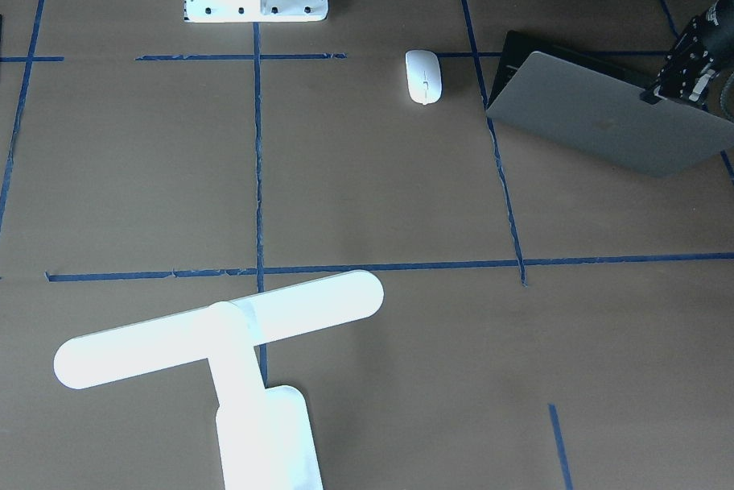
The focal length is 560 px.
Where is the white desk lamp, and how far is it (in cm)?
(265, 437), 42.0 cm
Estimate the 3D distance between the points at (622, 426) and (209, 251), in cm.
63.3
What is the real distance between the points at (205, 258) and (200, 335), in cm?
38.7
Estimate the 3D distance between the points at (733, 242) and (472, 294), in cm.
44.3
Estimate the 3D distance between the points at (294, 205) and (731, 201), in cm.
72.6
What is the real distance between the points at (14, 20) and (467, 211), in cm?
86.5
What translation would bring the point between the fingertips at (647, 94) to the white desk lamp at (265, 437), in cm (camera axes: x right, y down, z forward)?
-48.2, 31.9, -30.8
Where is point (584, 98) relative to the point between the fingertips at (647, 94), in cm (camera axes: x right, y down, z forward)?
-5.4, -0.5, 5.5
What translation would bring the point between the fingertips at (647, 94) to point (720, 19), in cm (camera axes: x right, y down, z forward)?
-1.5, -4.9, -14.7
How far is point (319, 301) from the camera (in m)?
0.476
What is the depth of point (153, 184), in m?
0.886
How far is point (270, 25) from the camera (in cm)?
102.7
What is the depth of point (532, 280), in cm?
84.9
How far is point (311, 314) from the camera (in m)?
0.469
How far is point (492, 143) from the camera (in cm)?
94.2
